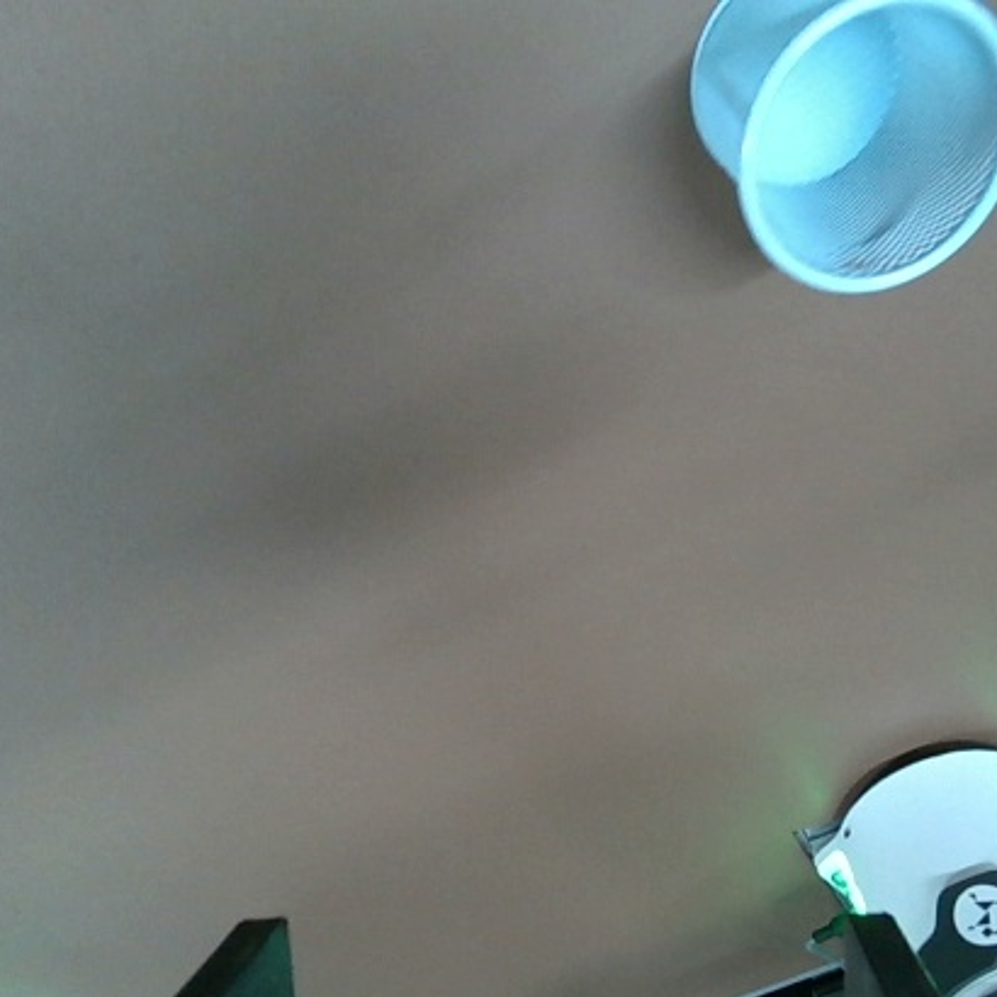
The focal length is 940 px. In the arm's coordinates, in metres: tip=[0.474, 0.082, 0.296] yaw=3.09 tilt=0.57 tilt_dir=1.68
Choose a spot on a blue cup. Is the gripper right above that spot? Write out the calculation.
Blue cup: pixel (862, 139)
Going straight down, the gripper lands at: (520, 284)
Offset right in the picture ≈ 0.137 m
Offset up in the picture ≈ 0.053 m
Picture right, in the arm's axes = (cos(yaw), sin(yaw)) = (cos(3.09), sin(3.09)) = (-0.999, 0.052)
Picture up, in the arm's axes = (-sin(yaw), cos(yaw)) = (-0.052, -0.999)
Move = offset right · picture right + offset up · picture up = 0.137 · (-0.999, 0.052) + 0.053 · (-0.052, -0.999) = (-0.140, -0.046) m
Goal = tip + move = (0.474, 0.082) + (-0.140, -0.046) = (0.334, 0.036) m
Distance to move = √((-0.140)² + (-0.046)²) = 0.147 m
Lined up (within 0.02 m)? 0.147 ≥ 0.02, so no
